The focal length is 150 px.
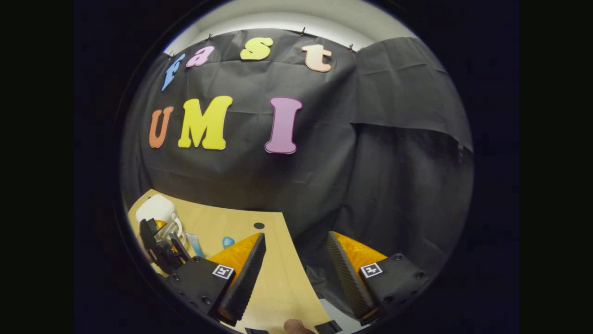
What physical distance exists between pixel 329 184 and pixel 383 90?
2.328 ft

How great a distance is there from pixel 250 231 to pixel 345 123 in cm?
86.2

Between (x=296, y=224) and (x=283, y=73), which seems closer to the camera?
(x=283, y=73)

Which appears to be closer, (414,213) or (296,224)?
(414,213)

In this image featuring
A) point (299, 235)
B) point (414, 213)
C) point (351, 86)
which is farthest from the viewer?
point (299, 235)

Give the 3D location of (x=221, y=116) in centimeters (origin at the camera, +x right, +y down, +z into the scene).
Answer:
(-36.5, -36.6, 63.0)

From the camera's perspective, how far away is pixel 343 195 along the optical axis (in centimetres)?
96.2

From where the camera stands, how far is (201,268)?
63 mm

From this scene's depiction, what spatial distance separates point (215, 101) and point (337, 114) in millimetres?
682

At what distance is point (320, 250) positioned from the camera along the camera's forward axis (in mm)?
1065

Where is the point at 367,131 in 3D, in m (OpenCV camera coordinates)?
(0.431, -0.337, 0.786)

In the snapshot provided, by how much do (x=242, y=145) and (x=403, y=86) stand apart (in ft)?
2.90

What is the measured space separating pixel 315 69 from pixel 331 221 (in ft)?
3.66

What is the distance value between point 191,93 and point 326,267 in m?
1.61

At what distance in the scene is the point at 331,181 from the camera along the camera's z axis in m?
0.91

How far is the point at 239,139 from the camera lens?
69.1cm

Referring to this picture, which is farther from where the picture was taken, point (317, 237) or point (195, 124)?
point (317, 237)

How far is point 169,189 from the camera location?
662 mm

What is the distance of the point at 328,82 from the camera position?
2.261 ft

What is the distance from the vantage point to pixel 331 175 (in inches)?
34.94

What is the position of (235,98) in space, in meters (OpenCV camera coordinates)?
(-0.298, -0.465, 0.610)

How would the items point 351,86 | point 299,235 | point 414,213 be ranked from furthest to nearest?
1. point 299,235
2. point 351,86
3. point 414,213

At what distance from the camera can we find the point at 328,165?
0.87m
